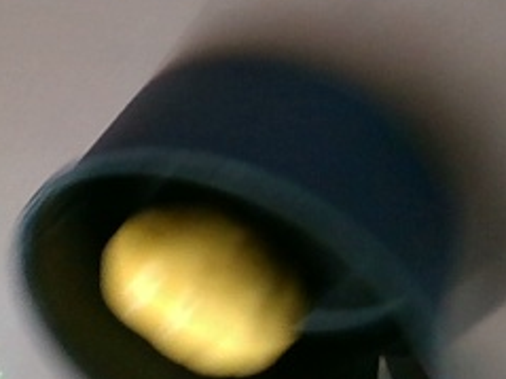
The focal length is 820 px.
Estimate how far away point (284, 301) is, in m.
0.35
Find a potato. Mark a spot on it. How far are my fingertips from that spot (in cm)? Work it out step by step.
Where the fingertips would meet: at (144, 371), depth ≈ 16.4 cm
Potato: at (189, 276), depth ≈ 33.7 cm
Ahead = object depth - fingertip depth = 33.7 - 16.4 = 17.3 cm
Right of the fingertips ≈ 0.7 cm
Down from the fingertips ≈ 2.4 cm
Total distance = √(ahead² + right² + down²) = √(17.3² + 0.7² + 2.4²) = 17.5 cm
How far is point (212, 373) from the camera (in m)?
0.37
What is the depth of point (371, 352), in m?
0.36
